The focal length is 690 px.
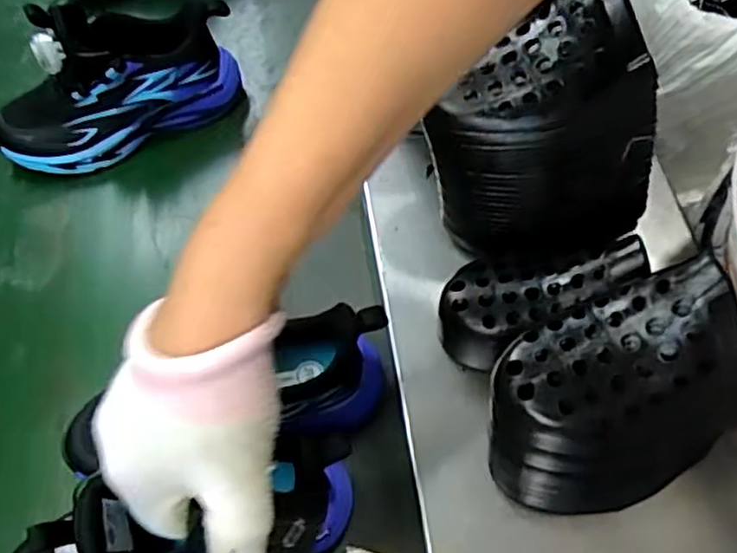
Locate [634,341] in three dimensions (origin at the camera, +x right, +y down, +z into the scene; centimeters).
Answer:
(13.5, 3.3, 34.9)

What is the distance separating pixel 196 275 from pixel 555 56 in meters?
0.270

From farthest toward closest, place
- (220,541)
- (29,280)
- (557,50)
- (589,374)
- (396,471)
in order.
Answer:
(29,280)
(396,471)
(557,50)
(589,374)
(220,541)

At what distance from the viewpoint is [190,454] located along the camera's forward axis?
0.265 m

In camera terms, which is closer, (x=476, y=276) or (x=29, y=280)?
(x=476, y=276)

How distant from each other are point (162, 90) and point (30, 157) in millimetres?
129

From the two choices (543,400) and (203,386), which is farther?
(543,400)

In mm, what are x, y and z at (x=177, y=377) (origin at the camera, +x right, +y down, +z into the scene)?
(-69, 37, 254)

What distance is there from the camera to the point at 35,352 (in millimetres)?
537

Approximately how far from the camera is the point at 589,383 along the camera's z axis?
343 mm

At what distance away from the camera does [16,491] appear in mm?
478

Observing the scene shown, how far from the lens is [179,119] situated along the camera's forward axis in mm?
619

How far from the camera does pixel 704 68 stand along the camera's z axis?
80.6 cm

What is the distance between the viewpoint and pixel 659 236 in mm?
516

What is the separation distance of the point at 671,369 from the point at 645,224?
21.1cm

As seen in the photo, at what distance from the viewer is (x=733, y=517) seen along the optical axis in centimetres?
47.5

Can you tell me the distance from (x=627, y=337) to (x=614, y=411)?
0.124ft

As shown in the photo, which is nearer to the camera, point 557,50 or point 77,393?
point 557,50

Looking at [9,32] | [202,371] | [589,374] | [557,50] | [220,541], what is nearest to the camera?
[202,371]

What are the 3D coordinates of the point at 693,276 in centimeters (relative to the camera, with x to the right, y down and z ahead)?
(16.2, 0.0, 34.1)

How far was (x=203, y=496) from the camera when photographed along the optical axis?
27.2cm

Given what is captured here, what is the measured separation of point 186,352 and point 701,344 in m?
0.249

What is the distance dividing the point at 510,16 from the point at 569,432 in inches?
7.97
